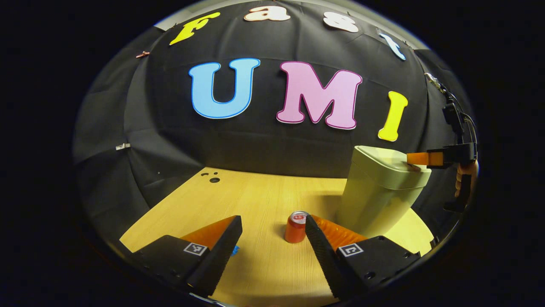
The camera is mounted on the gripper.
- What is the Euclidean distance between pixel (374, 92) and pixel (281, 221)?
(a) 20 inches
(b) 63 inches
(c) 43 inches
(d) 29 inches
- d
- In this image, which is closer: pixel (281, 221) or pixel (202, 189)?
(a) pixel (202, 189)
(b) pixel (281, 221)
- b
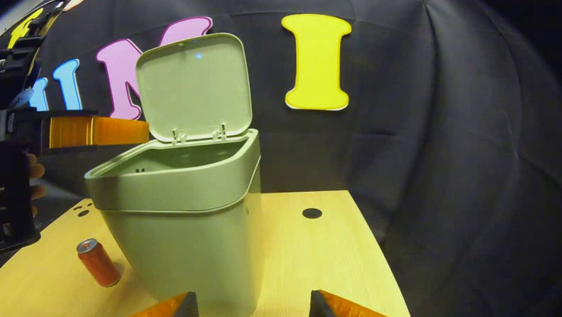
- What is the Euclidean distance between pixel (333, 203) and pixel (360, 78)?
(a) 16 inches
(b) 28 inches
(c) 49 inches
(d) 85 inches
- a
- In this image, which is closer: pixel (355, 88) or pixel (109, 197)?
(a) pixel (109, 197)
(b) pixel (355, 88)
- a
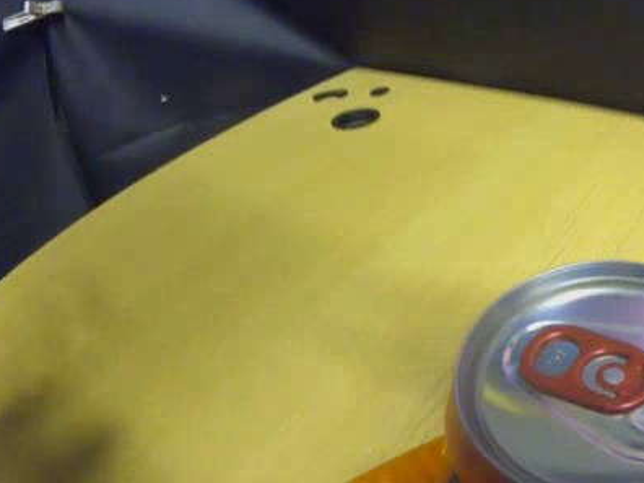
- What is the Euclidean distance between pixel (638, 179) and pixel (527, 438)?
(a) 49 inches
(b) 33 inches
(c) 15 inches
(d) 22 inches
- c
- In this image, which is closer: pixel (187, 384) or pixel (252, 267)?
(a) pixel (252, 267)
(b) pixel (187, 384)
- b
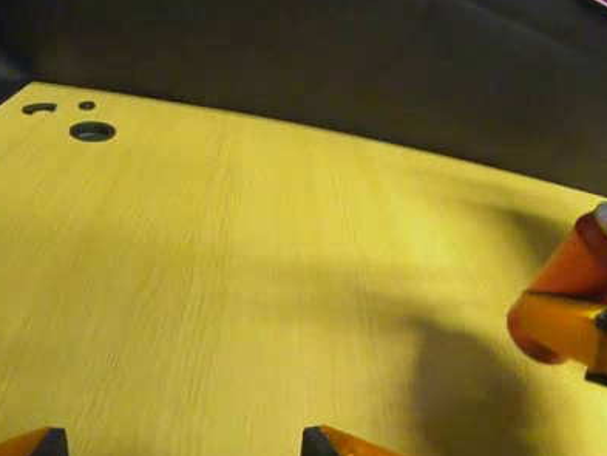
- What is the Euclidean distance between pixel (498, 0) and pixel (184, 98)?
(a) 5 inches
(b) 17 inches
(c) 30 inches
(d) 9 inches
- b
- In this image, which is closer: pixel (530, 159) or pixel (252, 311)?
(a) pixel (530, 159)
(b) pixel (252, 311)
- b
